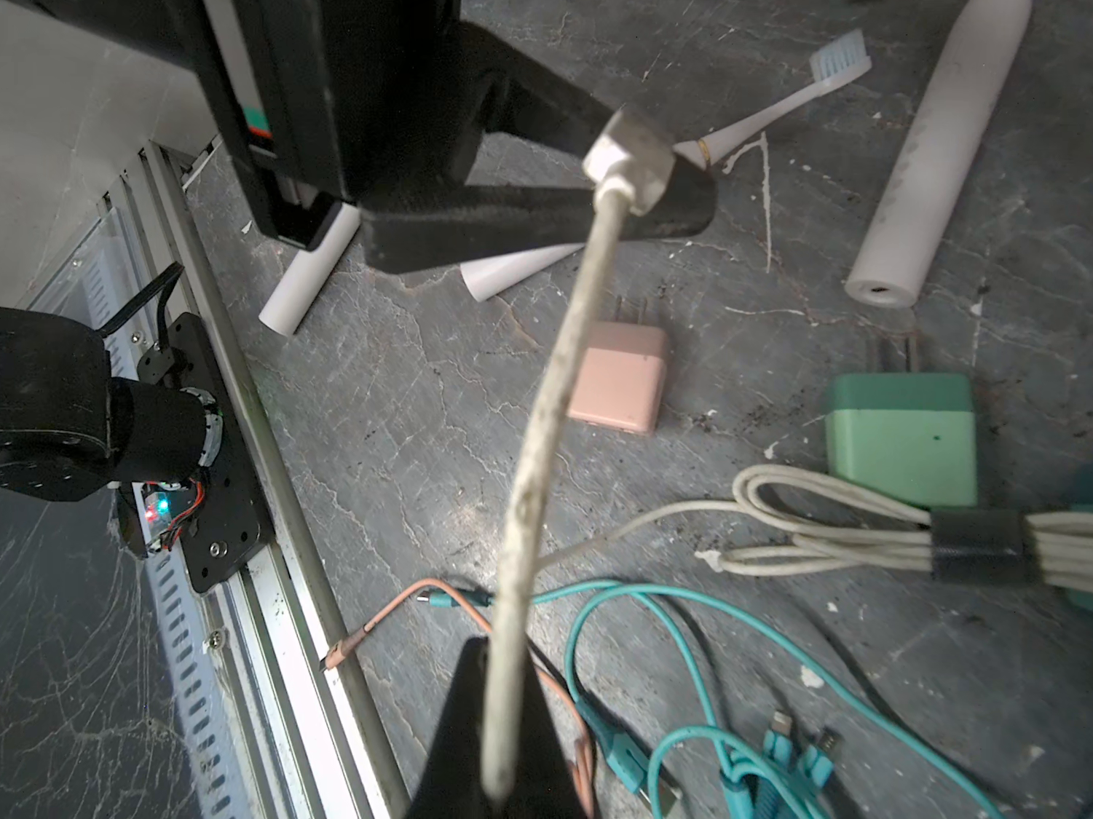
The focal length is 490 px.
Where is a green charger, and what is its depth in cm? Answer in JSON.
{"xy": [902, 437], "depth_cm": 17.7}
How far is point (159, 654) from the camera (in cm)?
33.8
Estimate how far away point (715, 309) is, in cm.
23.8
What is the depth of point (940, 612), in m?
0.184
